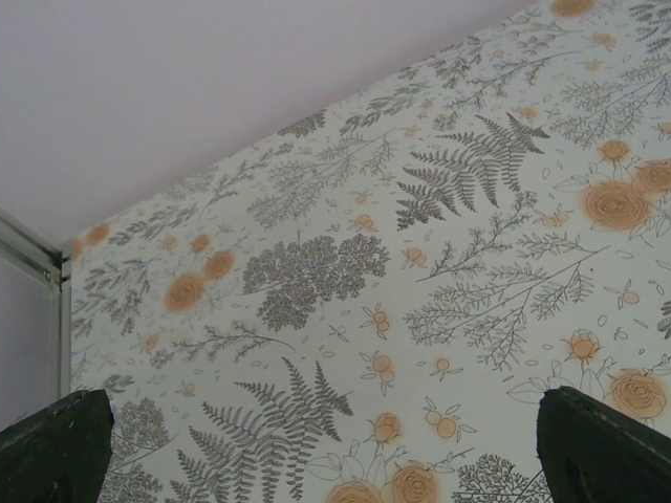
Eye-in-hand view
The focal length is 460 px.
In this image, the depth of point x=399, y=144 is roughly 17.5 in.
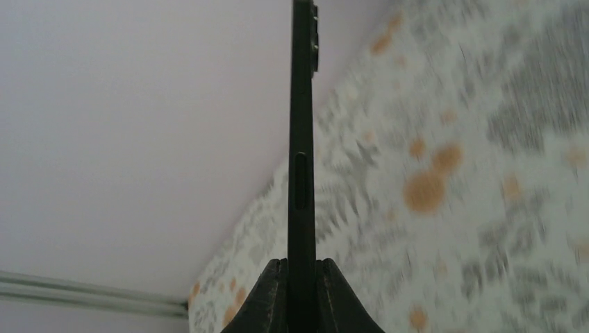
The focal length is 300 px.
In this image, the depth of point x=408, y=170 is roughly 13.1 in.
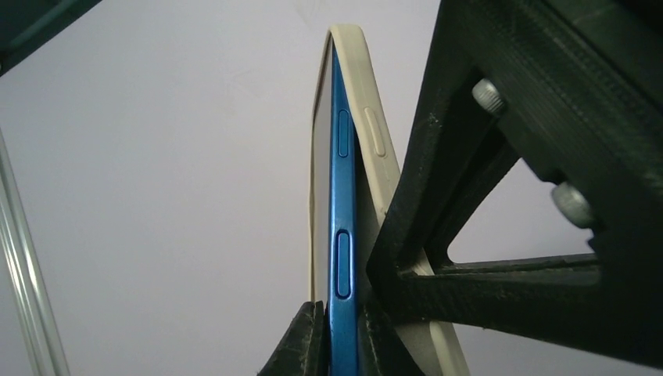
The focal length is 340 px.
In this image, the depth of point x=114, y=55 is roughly 22.1 in.
